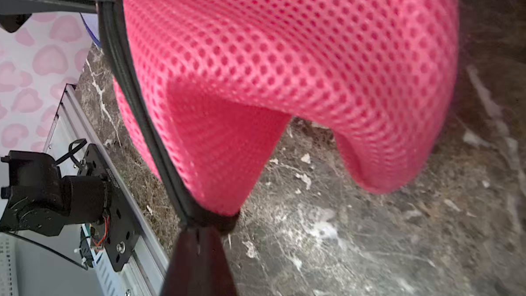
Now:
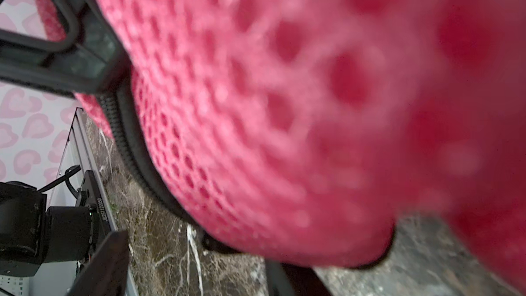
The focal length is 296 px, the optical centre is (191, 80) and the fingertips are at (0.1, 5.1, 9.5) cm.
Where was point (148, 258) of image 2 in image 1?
[171, 214]
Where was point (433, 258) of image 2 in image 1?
[411, 195]
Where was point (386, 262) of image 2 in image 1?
[381, 200]
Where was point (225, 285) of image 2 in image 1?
[251, 227]
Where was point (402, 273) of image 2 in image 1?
[391, 206]
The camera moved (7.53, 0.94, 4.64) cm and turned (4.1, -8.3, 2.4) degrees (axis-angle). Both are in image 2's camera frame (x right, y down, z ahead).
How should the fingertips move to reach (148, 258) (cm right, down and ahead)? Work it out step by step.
Same point in image 1: (171, 214)
Lens distortion: small
Corrected for the turn = (171, 214) rotated by (-4.1, 8.3, -2.4) degrees = (220, 241)
Parallax in x = 220 - 148 = 72 px
Pixels from centre = 220 - 191 = 29 px
Depth = (focal length * move right - pixels from centre * move ahead) / parallax = (296 * 7.53 - 29 * 4.64) / 72 = (2228.88 - 134.56) / 72 = 2094.32 / 72 = 29.1 cm
Right of the camera ~ -4.2 cm
Down from the camera ~ 16.3 cm
Offset = (right, down, depth) - fingertips = (-4.2, 16.3, 29.1) - (0.1, 5.1, 9.5) = (-4.3, 11.2, 19.6) cm
Would closing now pinch that exact spot? no
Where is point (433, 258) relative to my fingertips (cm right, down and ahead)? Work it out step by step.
Same point in image 1: (411, 195)
Lens distortion: small
Corrected for the turn = (411, 195) rotated by (-4.1, 8.3, -2.4) degrees = (502, 226)
Parallax in x = 502 - 433 = 69 px
Pixels from centre = 502 - 191 = 311 px
Depth = (focal length * move right - pixels from centre * move ahead) / parallax = (296 * 7.53 - 311 * 4.64) / 69 = (2228.88 - 1443.04) / 69 = 785.84 / 69 = 11.4 cm
Right of the camera ~ 9.3 cm
Down from the camera ~ 6.4 cm
Offset = (right, down, depth) - fingertips = (9.3, 6.4, 11.4) - (0.1, 5.1, 9.5) = (9.2, 1.3, 1.9) cm
Would closing now pinch that exact spot? no
